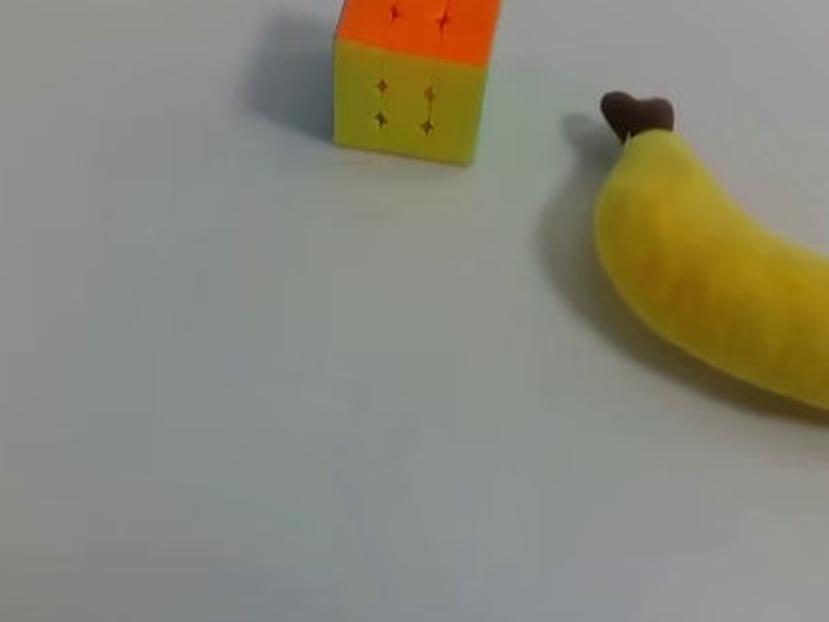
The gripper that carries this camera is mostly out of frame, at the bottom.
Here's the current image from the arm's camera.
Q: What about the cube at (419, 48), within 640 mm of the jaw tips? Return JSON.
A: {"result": true}
